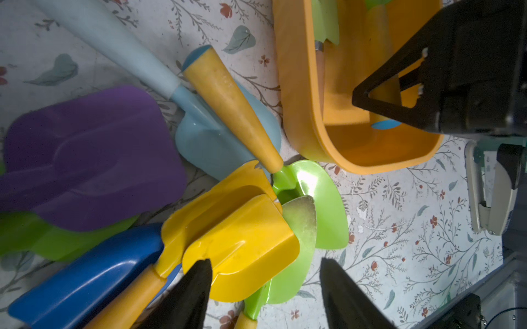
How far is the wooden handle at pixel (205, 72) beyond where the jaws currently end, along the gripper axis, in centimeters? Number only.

6.2

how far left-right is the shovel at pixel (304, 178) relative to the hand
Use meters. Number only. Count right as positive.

0.043

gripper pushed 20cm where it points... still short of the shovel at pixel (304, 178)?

No

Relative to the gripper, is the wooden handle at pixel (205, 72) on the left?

Yes

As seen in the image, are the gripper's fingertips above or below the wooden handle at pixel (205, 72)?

Below

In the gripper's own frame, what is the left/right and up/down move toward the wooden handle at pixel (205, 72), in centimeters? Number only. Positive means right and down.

-3.5, -8.4

